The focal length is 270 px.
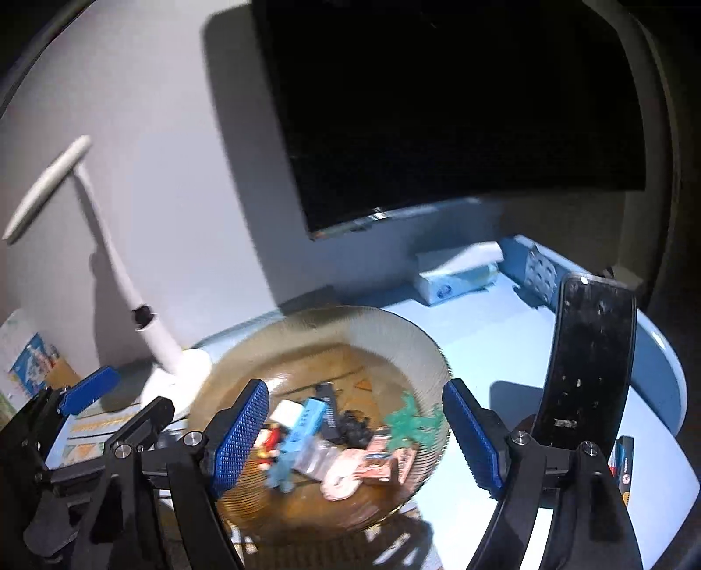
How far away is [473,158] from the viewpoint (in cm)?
28.0

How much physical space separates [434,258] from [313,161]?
242 millimetres

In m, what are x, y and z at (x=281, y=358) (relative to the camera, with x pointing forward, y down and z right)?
(0.338, 0.062, -0.094)

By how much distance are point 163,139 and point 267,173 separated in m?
0.182

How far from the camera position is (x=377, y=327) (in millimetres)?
317

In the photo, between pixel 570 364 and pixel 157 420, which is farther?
pixel 570 364

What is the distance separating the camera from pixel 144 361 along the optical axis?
44.0cm

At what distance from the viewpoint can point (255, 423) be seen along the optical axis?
0.099 m

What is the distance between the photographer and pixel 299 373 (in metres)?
0.339

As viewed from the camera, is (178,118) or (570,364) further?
(178,118)

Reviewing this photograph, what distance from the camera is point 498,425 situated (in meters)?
0.075

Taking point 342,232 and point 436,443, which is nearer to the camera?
point 436,443

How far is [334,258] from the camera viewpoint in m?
0.432

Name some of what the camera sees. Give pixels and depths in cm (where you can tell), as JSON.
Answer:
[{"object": "black remote", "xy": [587, 360]}, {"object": "blue block", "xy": [307, 419], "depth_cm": 26.3}, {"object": "tissue pack", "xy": [456, 272], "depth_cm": 38.6}, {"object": "small box", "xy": [624, 465]}, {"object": "red-and-white figurine", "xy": [267, 443], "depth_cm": 22.8}, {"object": "amber ribbed glass plate", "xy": [246, 355]}]

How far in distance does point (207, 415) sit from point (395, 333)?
9.14 inches

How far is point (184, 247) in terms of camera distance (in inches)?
14.07

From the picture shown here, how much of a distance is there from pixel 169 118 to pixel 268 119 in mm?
156

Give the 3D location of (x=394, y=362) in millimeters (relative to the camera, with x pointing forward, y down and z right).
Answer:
(317, 62, 50)
